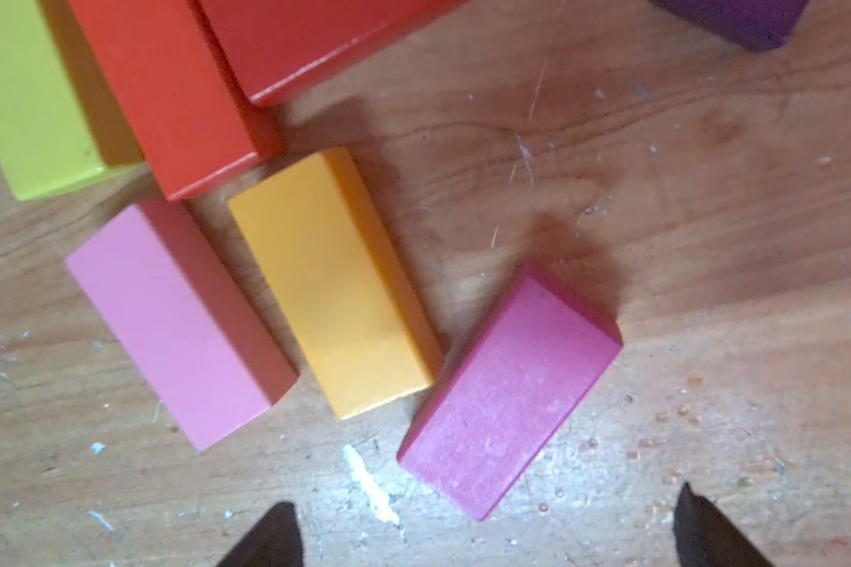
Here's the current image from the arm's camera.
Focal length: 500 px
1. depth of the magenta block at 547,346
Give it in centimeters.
Looks like 12.2 centimeters.
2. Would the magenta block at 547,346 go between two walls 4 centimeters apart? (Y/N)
Y
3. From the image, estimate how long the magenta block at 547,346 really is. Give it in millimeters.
It's 61 millimeters long.
